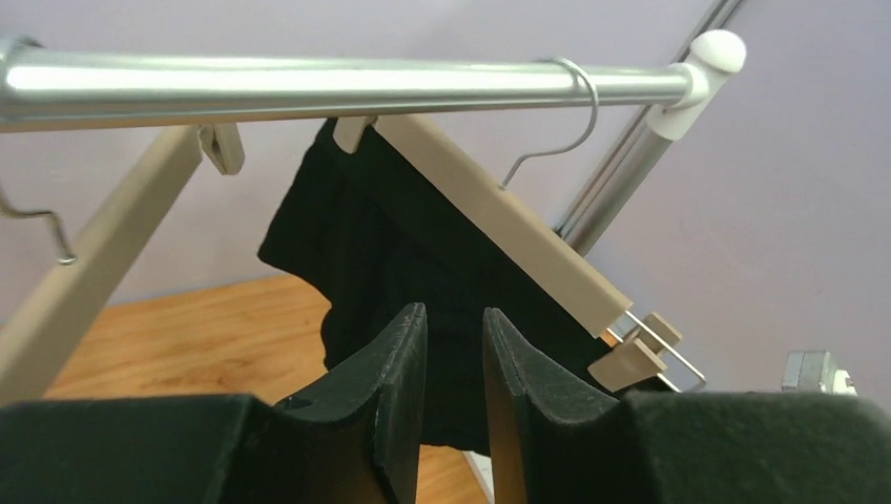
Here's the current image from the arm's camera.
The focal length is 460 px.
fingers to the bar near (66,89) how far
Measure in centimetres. About 11.8 centimetres.
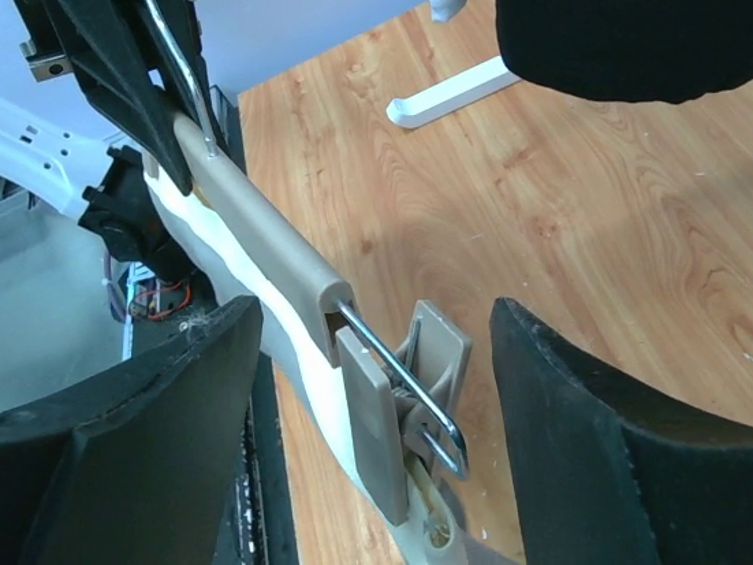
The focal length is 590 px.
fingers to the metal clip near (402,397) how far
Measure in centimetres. About 2.3 centimetres.
